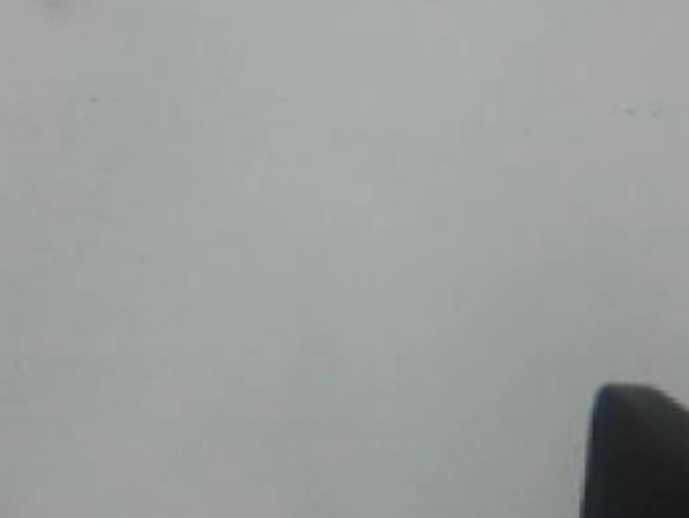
How far back from the lens is the point at (78,455) in cm? Roughly is fine. Digits only. 38
Based on this photo, what's the distance between the point at (158,367) and the point at (46,36) in cm? Roughly is fine. Digits only. 15
Depth reading at the point at (158,367) in cm? Roughly is fine. Digits only. 40
I'd like the distance from the camera to the point at (658,329). (in cm) Roughly is fine. Digits only. 43
Estimate the distance that separates the point at (231,54) and the point at (78,455). (in cm) Roughly is fine. Digits only. 17
So how far is the point at (271,52) from the point at (658,329) in cm? Roughly is fine. Digits only. 16
